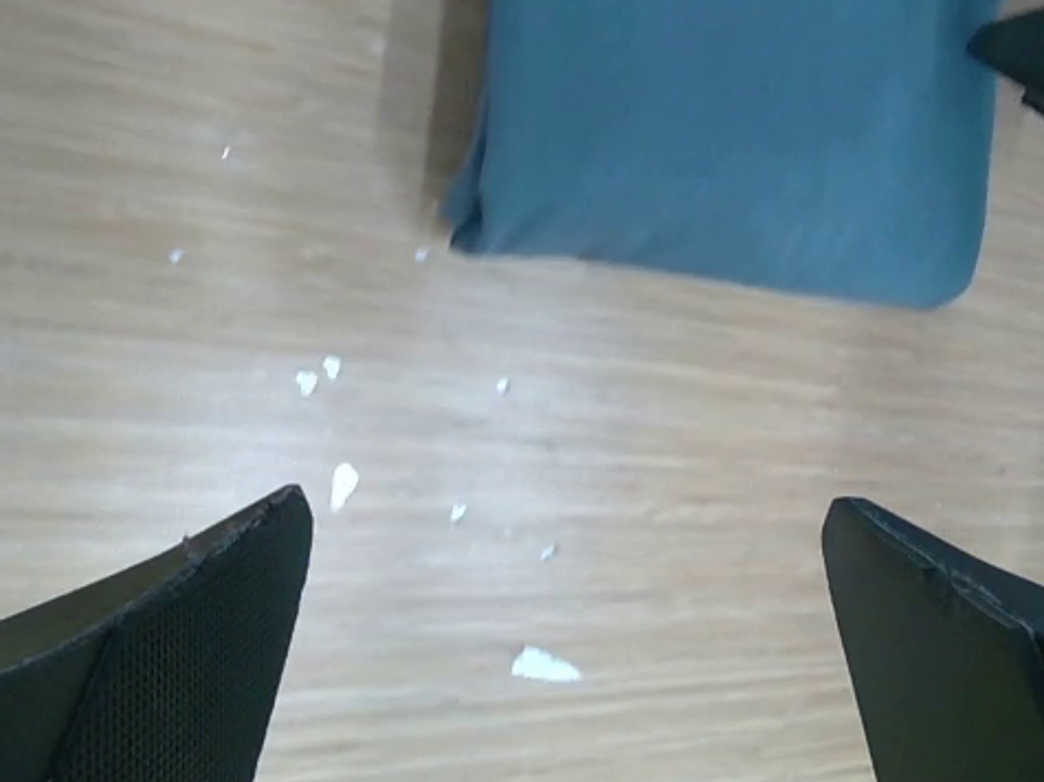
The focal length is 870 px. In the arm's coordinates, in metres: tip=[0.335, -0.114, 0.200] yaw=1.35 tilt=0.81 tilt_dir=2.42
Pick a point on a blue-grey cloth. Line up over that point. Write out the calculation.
Blue-grey cloth: at (735, 91)
Going straight down, the gripper lands at: (348, 362)
Offset right in the image ~ 0.137 m
Offset up in the image ~ 0.098 m
Image right, in the arm's axes = (cos(yaw), sin(yaw)) = (cos(1.35), sin(1.35)) = (0.219, 0.976)
Image up, in the arm's axes = (-sin(yaw), cos(yaw)) = (-0.976, 0.219)
Move = offset right * image right + offset up * image up = 0.137 * (0.219, 0.976) + 0.098 * (-0.976, 0.219) = (-0.066, 0.155) m
Target = tip + move = (0.335, -0.114) + (-0.066, 0.155) = (0.269, 0.041) m
Distance to move = sqrt((-0.066)**2 + 0.155**2) = 0.168 m
Lined up to begin with (within 0.02 m)? 0.168 >= 0.02, so no
